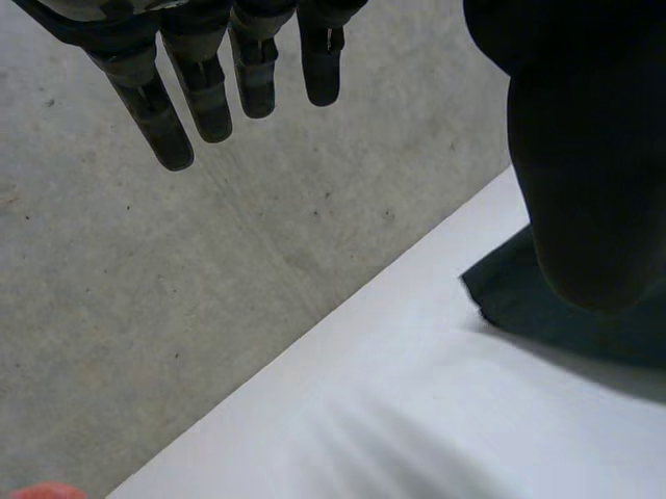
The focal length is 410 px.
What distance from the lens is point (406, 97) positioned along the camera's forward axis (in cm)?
76.2

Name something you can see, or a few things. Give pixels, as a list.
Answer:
- dark cloth [520, 301]

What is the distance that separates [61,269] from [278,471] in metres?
0.413

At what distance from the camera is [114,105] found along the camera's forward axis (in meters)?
0.585

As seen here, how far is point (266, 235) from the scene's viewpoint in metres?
0.664

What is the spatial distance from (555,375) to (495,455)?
7.4 centimetres

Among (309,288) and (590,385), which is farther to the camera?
(309,288)

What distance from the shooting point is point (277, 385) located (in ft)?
1.827

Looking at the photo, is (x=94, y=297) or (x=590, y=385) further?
(x=94, y=297)

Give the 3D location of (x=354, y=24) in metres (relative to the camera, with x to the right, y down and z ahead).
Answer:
(0.036, -0.409, 0.724)

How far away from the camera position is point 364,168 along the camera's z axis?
28.68 inches

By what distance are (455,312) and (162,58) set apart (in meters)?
0.552

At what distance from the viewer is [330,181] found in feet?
2.310

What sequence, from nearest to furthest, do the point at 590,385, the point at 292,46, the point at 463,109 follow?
the point at 590,385 < the point at 292,46 < the point at 463,109

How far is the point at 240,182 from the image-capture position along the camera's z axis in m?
0.649

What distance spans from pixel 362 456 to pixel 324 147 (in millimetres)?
511

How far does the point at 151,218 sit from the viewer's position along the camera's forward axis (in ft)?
1.971

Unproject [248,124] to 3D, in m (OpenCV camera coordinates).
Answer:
(-0.138, -0.207, 0.655)
